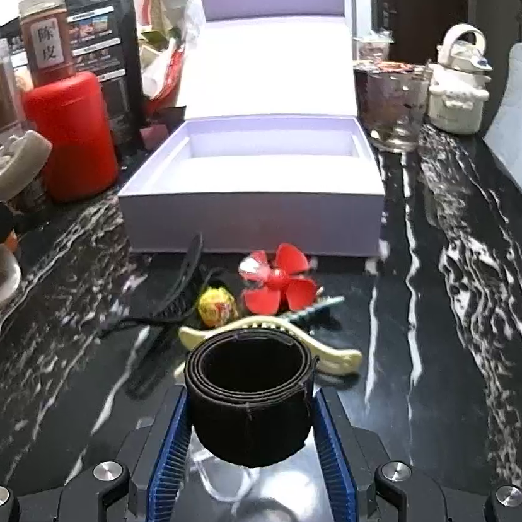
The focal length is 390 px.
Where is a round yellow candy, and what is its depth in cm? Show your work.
Location: (217, 305)
Edge pixels: (197, 313), (235, 298)
Size in the image = sqrt((235 - 197)**2 + (313 - 298)**2) = 41 px
Real size ~ 2.7 cm
Depth = focal length * real size / size in the image = 390 * 2.7 / 41 = 25.7 cm
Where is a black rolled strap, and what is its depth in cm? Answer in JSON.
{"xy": [248, 400], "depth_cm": 10.2}
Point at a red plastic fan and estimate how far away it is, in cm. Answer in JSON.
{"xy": [280, 283], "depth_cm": 25.7}
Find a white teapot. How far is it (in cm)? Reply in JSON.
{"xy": [459, 78], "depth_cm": 49.2}
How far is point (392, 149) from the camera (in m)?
0.496
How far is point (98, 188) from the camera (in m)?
0.449
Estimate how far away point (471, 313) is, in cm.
25.7
